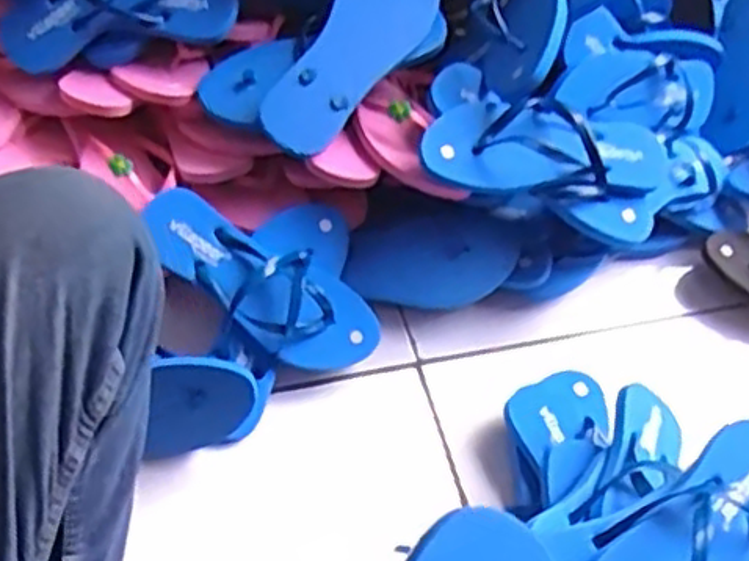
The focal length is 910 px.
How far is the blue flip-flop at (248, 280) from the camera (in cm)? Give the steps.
Opposite edges: (143, 211), (375, 348)
Actual span ≈ 25.3 cm
Span in pixels = √((375 − 143)² + (348 − 211)²) = 269 px
Distance = focal length × actual span ÷ span in pixels = 910 × 25.3 ÷ 269 = 85.6 cm
